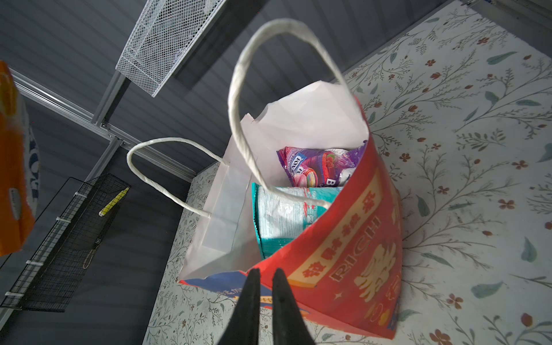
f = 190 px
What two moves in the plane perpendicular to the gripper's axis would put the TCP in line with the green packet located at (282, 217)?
right 1.5 cm; down 5.5 cm
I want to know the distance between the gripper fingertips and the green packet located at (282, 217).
around 12.4 cm
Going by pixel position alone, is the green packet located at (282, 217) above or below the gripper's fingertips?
above
